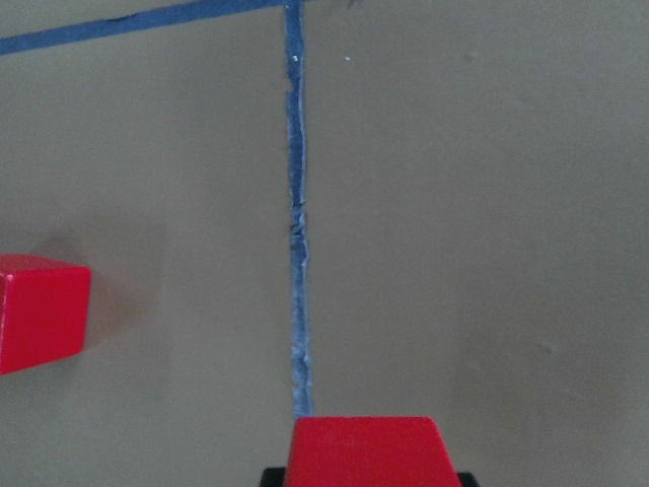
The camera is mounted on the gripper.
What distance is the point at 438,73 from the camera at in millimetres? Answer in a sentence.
It's about 208 millimetres away.
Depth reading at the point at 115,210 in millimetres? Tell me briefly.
Depth: 256 millimetres.
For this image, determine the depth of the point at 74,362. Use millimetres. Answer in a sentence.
I'd estimate 264 millimetres.
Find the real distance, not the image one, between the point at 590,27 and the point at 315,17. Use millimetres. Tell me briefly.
Straight line: 120 millimetres.
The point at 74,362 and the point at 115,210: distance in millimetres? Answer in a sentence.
It comes to 90 millimetres.
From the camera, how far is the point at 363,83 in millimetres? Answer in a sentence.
I'd estimate 218 millimetres.
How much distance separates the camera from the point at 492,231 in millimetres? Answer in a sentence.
I'd estimate 203 millimetres.
